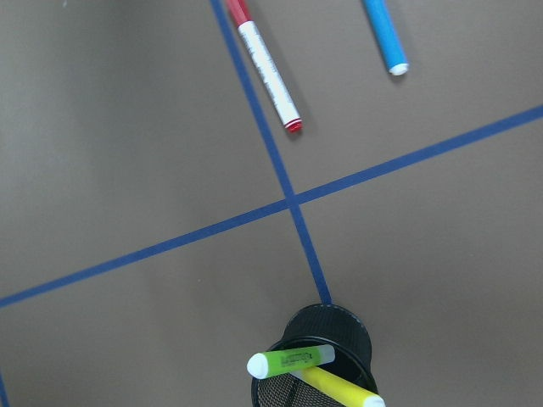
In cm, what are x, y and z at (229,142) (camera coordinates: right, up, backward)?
(-4.2, 6.0, -38.9)

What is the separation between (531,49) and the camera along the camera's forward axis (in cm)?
32.7

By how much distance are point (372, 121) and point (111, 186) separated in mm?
277

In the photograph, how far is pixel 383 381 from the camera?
35.8 cm

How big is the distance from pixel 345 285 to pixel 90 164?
29.8cm

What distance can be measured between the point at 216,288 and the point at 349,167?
177 millimetres

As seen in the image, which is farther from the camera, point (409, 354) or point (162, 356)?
point (162, 356)

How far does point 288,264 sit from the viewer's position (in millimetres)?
377

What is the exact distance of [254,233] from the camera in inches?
15.13

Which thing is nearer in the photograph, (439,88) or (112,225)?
(439,88)

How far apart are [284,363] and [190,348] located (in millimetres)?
164

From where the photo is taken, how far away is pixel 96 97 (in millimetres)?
423

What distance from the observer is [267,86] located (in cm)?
37.1

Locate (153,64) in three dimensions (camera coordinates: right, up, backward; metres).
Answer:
(-0.123, 0.143, -0.407)

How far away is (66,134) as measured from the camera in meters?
0.43

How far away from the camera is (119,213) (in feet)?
1.37

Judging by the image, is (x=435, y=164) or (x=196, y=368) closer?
(x=435, y=164)

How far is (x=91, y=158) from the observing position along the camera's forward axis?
16.75 inches

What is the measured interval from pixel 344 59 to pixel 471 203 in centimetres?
17.2

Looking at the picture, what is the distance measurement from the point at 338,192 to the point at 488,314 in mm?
166

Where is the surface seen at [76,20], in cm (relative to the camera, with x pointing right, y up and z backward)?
(-21.4, 19.9, -42.8)
